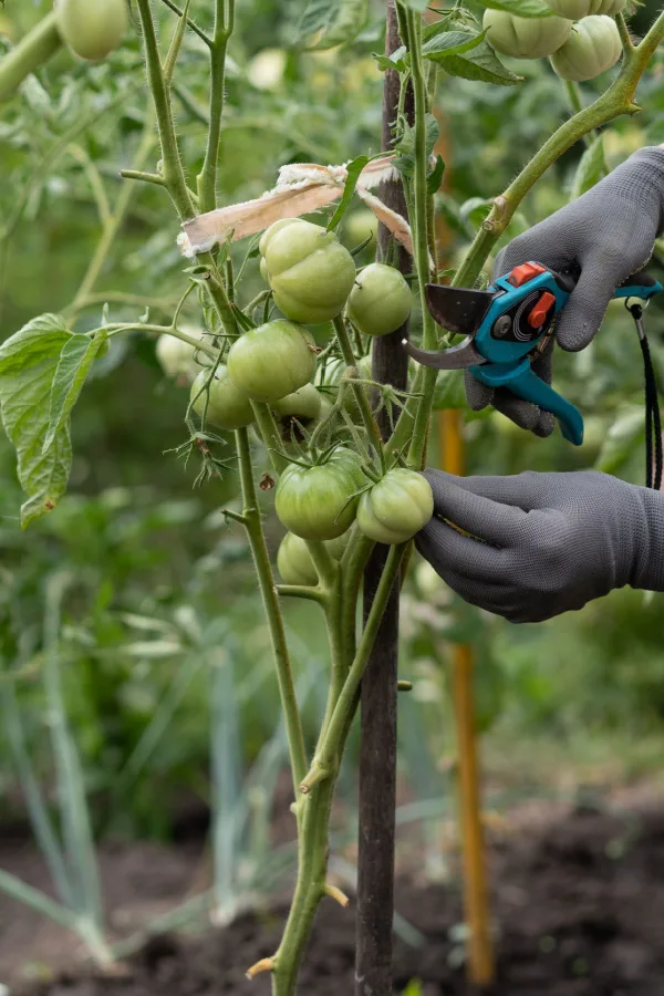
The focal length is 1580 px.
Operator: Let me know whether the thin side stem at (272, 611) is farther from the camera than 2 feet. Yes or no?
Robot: yes
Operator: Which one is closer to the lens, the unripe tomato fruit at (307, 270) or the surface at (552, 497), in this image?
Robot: the unripe tomato fruit at (307, 270)
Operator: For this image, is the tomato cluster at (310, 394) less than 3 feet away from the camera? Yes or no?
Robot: no
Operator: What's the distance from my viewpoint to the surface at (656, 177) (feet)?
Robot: around 4.2 feet
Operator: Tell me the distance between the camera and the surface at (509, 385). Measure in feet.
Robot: around 4.0 feet
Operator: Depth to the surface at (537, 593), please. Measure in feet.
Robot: around 3.9 feet
